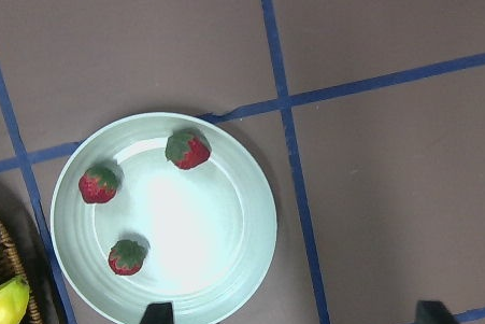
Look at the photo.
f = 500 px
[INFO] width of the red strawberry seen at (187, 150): 38 mm
